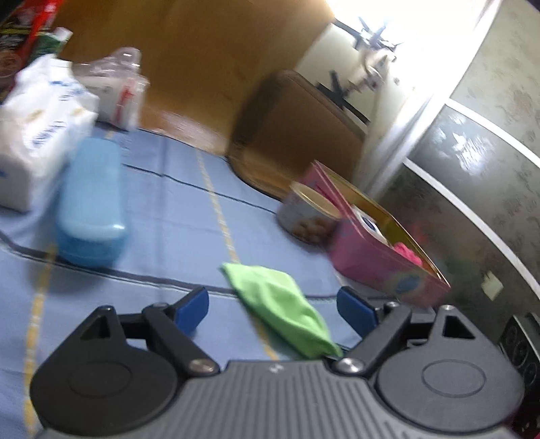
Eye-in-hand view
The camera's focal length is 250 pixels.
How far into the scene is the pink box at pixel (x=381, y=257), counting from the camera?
319 mm.
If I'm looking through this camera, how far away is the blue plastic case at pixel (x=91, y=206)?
123 mm.
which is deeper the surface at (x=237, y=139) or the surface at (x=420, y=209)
The surface at (x=420, y=209).
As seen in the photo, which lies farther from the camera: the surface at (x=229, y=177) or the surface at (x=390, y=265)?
The surface at (x=229, y=177).
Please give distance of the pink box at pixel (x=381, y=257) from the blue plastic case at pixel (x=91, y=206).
328 mm.
